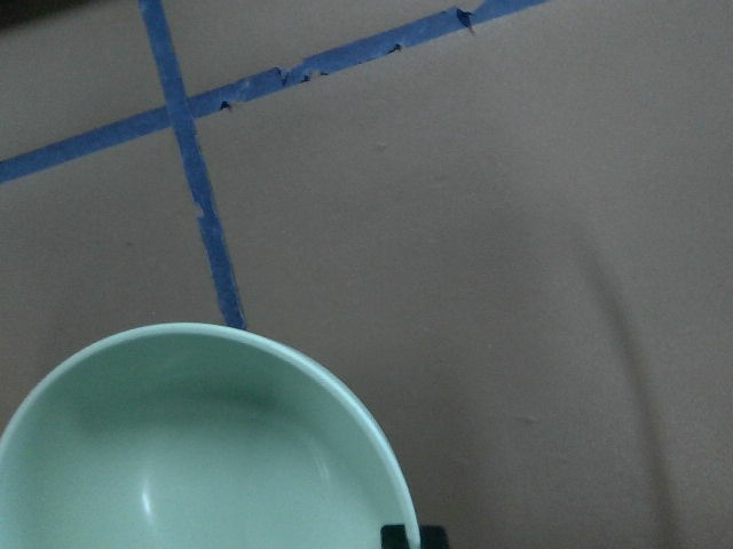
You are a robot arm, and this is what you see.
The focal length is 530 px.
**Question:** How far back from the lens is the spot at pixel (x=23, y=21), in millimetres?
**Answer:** about 242 mm

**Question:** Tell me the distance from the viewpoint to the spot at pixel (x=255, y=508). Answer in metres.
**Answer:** about 0.20 m

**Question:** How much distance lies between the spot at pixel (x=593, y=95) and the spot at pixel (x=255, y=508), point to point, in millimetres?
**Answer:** about 207 mm

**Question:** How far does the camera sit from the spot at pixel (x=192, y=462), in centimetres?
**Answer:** about 20 cm

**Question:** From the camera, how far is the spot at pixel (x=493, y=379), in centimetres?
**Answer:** about 21 cm

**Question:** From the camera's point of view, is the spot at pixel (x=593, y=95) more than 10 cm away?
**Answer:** yep

